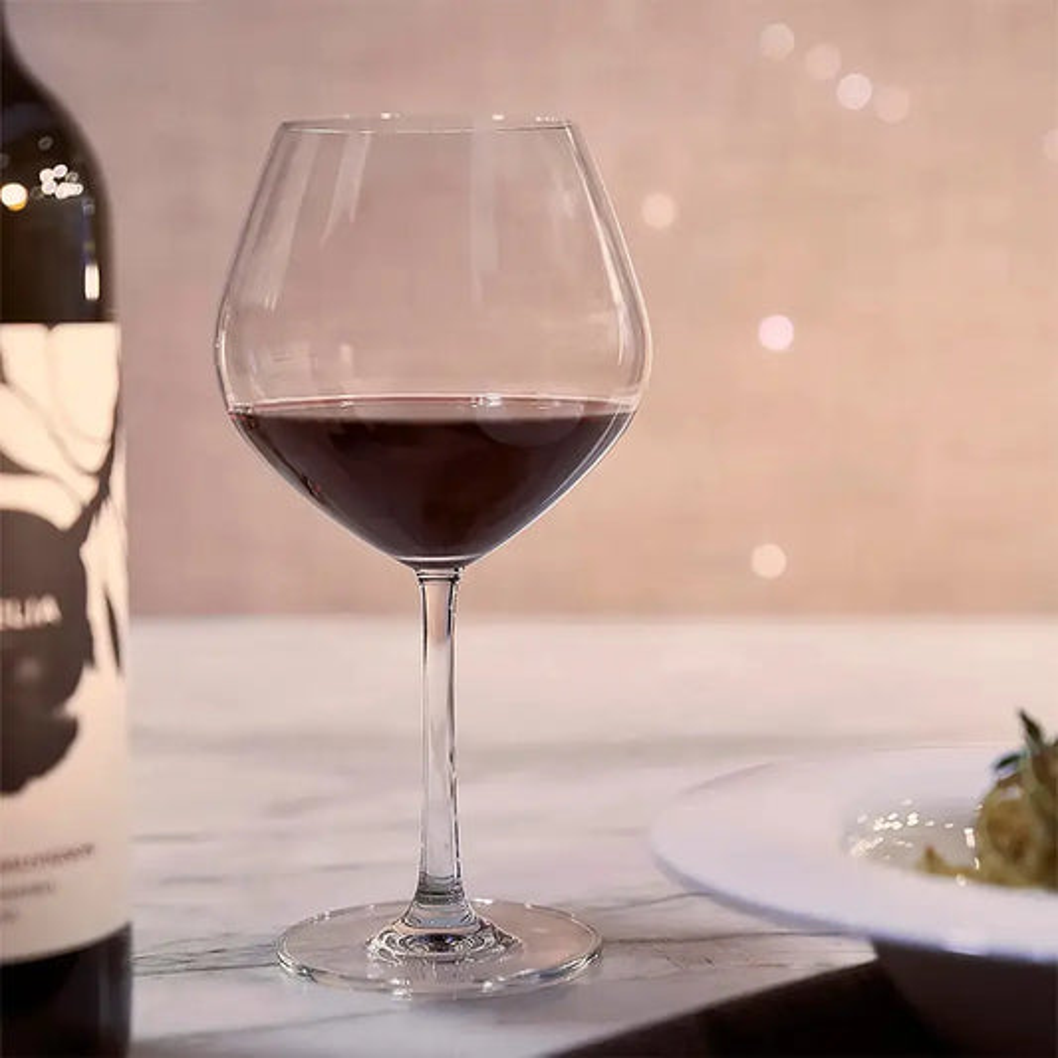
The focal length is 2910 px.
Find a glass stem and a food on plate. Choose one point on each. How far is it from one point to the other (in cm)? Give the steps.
Glass stem: pixel (439, 767), depth ≈ 76.7 cm
Food on plate: pixel (1015, 820), depth ≈ 69.9 cm
Offset across the image ≈ 14.0 cm
Depth offset = 76.7 − 69.9 = 6.8 cm
Straight-line distance = √(offset across the image² + depth offset²) = √(14.0² + 6.8²) = 15.6 cm
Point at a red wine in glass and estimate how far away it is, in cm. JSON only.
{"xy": [433, 463], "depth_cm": 75.8}
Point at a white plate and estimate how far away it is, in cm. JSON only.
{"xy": [858, 850], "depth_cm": 71.6}
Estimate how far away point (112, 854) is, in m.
0.660
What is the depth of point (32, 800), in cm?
64.7
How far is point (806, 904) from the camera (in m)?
0.628
